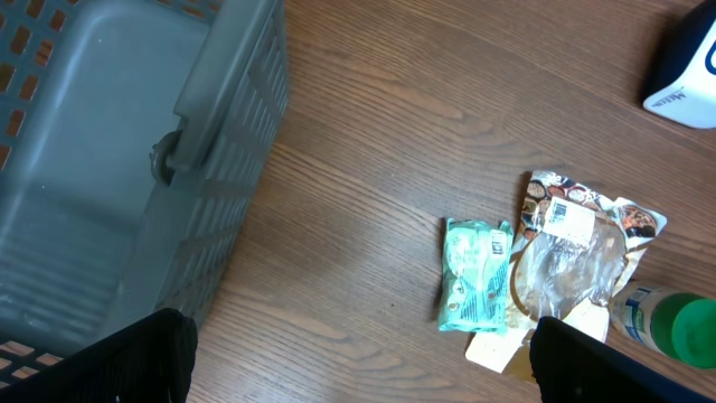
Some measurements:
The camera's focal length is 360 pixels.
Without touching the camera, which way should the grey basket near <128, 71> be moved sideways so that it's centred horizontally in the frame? Right
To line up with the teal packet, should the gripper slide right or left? Right
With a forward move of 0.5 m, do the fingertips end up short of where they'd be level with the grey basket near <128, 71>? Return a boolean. False
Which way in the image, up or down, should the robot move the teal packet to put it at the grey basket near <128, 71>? Up
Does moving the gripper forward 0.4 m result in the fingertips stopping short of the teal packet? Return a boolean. False
